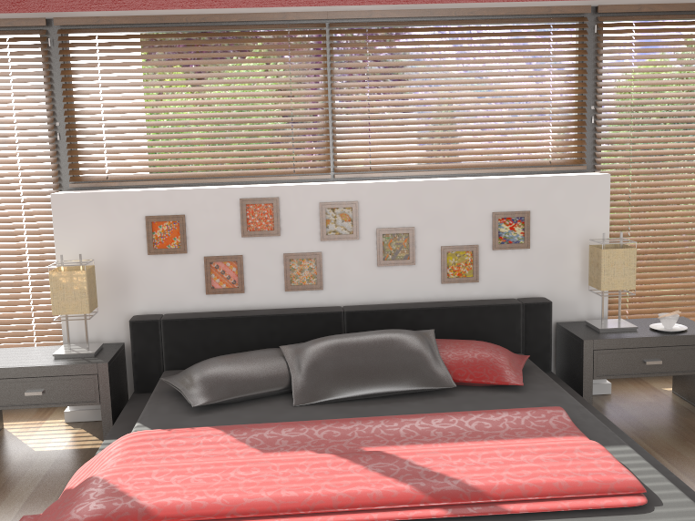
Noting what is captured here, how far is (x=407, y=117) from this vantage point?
442 centimetres

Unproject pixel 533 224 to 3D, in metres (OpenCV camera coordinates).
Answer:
(0.98, -0.19, 4.29)

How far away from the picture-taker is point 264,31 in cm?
433

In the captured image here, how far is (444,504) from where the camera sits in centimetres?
238

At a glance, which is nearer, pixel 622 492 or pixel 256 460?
pixel 622 492

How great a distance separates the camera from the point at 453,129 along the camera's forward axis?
4449mm

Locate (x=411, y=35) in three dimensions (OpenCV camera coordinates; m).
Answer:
(0.34, -1.21, 4.38)

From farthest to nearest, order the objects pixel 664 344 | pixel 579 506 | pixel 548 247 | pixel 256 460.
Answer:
pixel 548 247 → pixel 664 344 → pixel 256 460 → pixel 579 506

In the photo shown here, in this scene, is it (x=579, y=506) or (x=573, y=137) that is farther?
(x=573, y=137)

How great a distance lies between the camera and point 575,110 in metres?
4.50

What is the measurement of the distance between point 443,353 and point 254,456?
1220 mm

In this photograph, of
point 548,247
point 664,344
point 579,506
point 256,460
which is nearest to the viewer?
point 579,506

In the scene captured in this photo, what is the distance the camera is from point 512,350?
418cm

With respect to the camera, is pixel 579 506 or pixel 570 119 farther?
pixel 570 119

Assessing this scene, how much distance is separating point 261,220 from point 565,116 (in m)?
1.79

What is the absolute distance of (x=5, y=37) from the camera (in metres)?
4.23

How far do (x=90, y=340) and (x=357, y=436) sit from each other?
186cm

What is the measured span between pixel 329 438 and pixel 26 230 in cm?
235

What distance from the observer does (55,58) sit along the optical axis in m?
4.28

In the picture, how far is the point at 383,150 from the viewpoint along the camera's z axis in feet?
14.6

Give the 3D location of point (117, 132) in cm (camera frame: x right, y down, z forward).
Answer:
(-123, -69, 432)

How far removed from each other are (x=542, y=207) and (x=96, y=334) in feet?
7.98

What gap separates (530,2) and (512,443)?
2.48m
